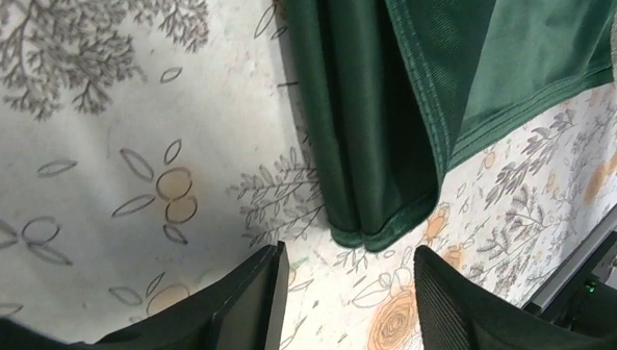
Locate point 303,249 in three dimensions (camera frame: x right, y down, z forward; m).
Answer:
(-0.001, 0.027, 0.162)

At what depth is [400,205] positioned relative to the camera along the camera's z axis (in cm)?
15.9

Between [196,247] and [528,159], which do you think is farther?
[528,159]

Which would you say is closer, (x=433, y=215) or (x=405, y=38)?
(x=405, y=38)

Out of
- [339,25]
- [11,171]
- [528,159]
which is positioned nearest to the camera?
[11,171]

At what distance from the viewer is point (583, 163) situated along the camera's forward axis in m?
0.326

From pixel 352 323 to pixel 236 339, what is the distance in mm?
120

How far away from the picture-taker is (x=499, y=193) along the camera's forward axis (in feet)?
0.823

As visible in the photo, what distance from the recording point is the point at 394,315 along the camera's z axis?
0.219 m

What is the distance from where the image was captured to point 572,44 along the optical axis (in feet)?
0.790

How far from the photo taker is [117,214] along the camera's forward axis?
0.116 m

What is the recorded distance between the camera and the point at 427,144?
0.153m

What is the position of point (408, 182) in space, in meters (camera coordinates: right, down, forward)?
(0.036, 0.003, 0.157)

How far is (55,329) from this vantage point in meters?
0.116

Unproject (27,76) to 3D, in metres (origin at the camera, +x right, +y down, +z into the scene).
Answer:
(-0.056, -0.020, 0.096)

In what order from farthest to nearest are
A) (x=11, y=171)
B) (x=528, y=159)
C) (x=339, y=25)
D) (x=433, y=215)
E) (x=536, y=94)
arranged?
(x=528, y=159)
(x=536, y=94)
(x=433, y=215)
(x=339, y=25)
(x=11, y=171)

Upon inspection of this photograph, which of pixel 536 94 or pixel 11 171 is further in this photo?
pixel 536 94

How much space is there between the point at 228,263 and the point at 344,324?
0.076 meters

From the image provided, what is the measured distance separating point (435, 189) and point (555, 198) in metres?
0.204

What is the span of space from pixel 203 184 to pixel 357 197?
5.1 centimetres

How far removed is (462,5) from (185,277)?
123 millimetres

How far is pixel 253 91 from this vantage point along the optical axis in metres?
0.128

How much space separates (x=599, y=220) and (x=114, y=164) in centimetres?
45.5
